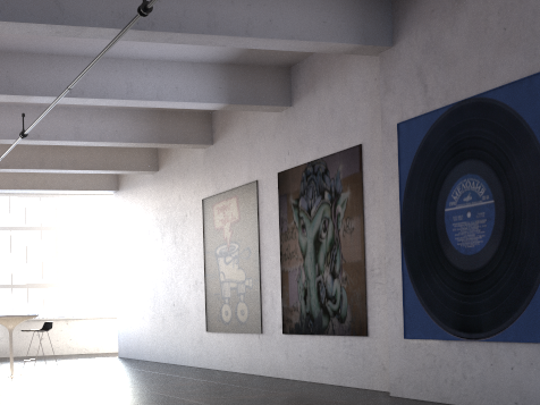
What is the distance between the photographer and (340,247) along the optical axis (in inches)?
458

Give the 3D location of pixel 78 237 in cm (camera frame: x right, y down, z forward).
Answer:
(-450, 82, 2346)

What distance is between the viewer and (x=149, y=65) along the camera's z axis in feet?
40.2

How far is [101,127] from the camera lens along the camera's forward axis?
49.0 feet

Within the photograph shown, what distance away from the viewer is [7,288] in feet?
74.3

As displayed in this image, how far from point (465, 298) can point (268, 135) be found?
17.4ft

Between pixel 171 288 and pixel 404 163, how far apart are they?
8330mm

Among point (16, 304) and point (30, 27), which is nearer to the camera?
point (30, 27)

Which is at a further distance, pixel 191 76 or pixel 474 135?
pixel 191 76

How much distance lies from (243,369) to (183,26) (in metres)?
6.41

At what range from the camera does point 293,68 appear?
1294cm

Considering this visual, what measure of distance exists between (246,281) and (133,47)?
4.08 meters

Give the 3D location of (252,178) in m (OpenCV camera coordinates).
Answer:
(-0.25, -0.33, 14.13)

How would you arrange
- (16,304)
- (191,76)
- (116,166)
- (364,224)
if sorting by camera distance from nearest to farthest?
(364,224) → (191,76) → (116,166) → (16,304)

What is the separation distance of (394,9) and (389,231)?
7.16 feet

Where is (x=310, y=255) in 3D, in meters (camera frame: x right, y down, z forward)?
(0.49, 0.66, 12.38)

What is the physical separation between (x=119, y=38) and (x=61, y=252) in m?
15.3

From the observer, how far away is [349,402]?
9554 millimetres

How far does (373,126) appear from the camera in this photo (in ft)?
36.1

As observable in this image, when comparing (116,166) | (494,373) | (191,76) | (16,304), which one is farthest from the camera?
(16,304)

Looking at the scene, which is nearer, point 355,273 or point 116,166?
point 355,273

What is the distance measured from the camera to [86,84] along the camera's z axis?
1192 centimetres

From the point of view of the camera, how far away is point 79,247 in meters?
23.4
